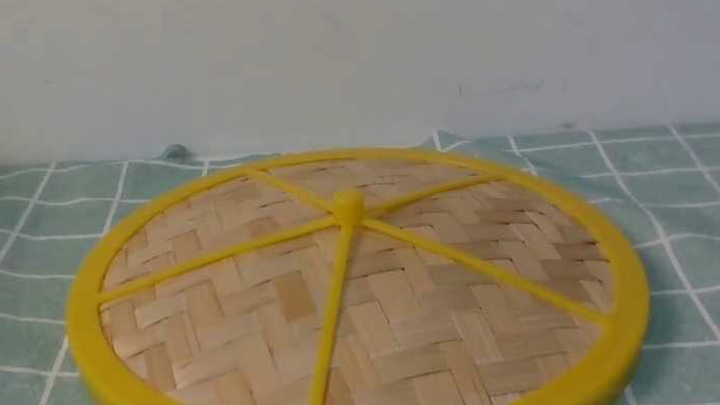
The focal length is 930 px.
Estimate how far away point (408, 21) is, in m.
0.52
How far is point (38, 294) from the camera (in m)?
0.45
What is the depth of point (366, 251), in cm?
40.0
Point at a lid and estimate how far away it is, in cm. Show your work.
Location: (353, 340)
Endpoints: (68, 319), (647, 323)
Apparent size = sqrt((647 - 68)**2 + (323 - 319)**2) = 579 px
Actual size ~ 23.9 cm
Depth = focal length * actual size / apparent size = 930 * 23.9 / 579 = 38.4 cm
